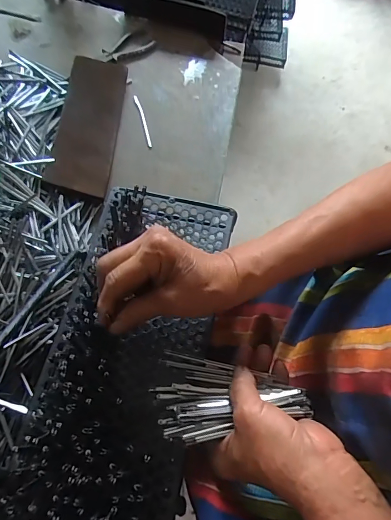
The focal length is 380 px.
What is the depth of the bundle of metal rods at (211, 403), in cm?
32.0
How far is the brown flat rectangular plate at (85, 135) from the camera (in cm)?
56.7
